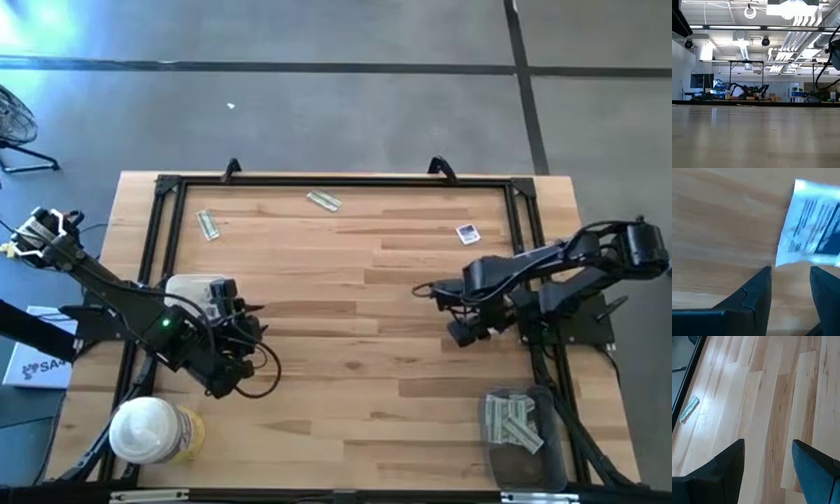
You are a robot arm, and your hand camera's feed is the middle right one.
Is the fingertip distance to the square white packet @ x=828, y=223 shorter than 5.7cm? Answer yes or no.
yes
